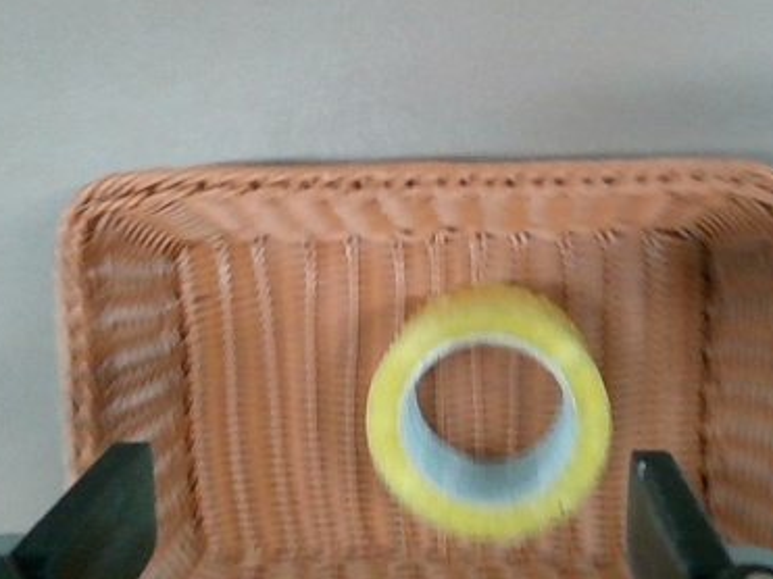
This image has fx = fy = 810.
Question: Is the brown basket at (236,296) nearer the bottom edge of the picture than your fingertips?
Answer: No.

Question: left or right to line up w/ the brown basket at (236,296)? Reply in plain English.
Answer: To grasp the brown basket at (236,296), the jaws have to slide left.

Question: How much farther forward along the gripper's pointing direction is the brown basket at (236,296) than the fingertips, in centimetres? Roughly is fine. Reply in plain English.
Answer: Projected onto the approach axis, the distance from the fingertips to the brown basket at (236,296) comes to 26 cm.

